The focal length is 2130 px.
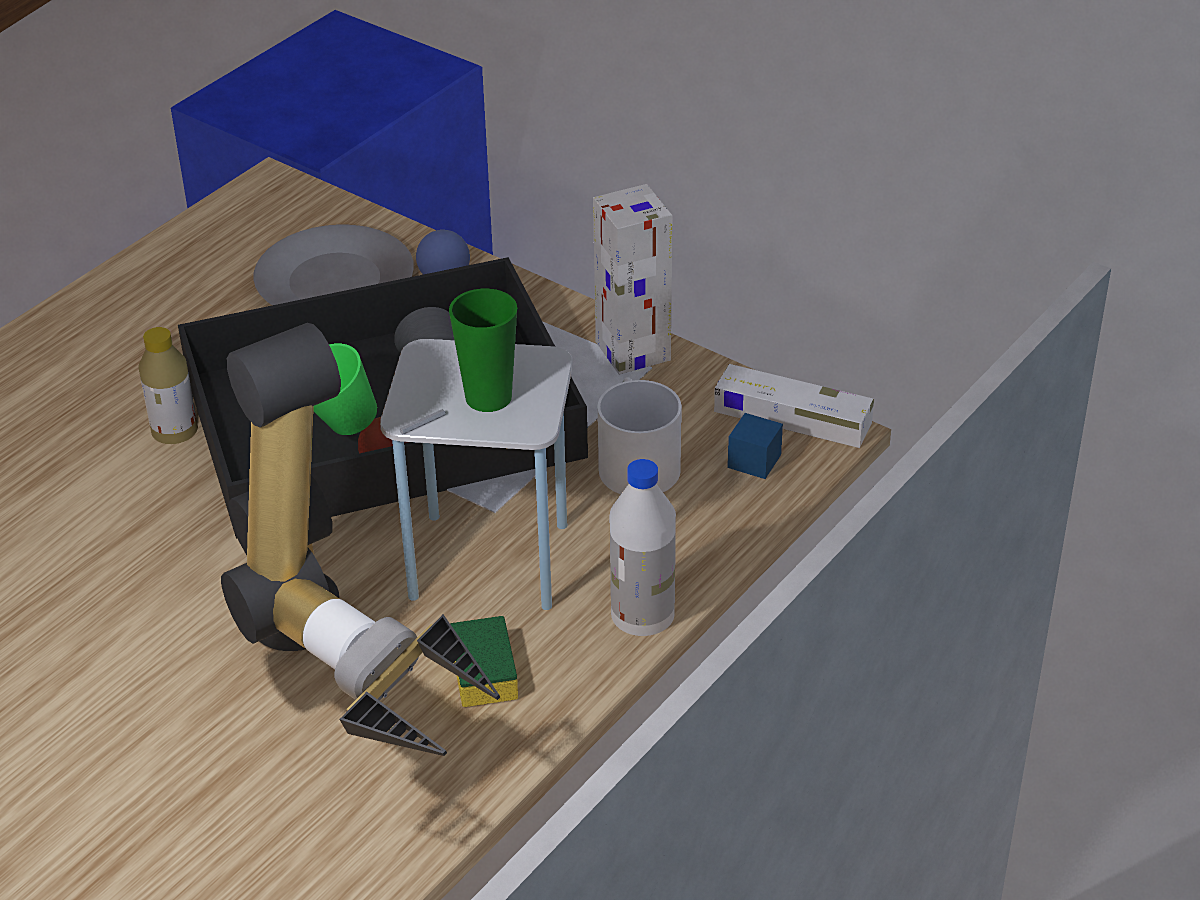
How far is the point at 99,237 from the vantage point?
4164 mm

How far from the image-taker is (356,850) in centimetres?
196.9

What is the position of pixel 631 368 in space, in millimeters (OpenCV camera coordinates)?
(37, -96, 2498)

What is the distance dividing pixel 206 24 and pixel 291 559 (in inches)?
121.53

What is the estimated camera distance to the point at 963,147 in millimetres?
4366

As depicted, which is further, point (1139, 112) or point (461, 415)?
point (1139, 112)

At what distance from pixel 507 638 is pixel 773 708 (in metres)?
0.382

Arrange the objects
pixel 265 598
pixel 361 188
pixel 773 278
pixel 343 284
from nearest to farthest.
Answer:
1. pixel 265 598
2. pixel 343 284
3. pixel 361 188
4. pixel 773 278

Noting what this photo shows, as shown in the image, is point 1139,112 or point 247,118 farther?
point 1139,112

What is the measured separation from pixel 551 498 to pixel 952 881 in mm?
695

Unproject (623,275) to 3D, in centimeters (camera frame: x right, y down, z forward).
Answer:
(2.7, -19.7, 240.6)

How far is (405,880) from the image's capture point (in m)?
1.942

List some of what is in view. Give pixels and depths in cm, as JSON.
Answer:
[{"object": "plate", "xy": [330, 262], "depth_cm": 267.4}]

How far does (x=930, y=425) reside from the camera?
369.4cm

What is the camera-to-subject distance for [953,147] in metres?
4.367

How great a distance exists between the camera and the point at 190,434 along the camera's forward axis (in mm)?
2421

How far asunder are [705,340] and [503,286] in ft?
4.426

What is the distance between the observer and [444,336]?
2.444 m
